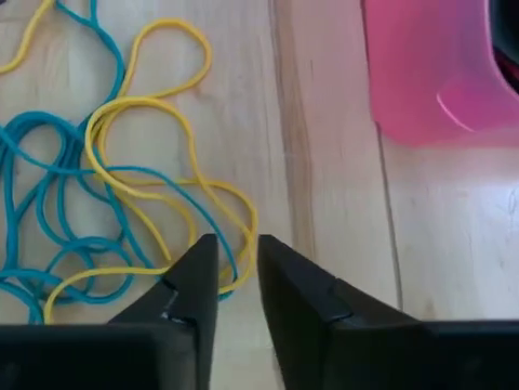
(1) Distance from the jaw tips to the bright pink translucent bin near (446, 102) along the approach axis (inches)?
Solution: 0.6 inches.
(2) Could you tell me the side and height adjustment to line the gripper up with the bright pink translucent bin (inches)?
Solution: 2.4 inches to the right, 1.7 inches up.
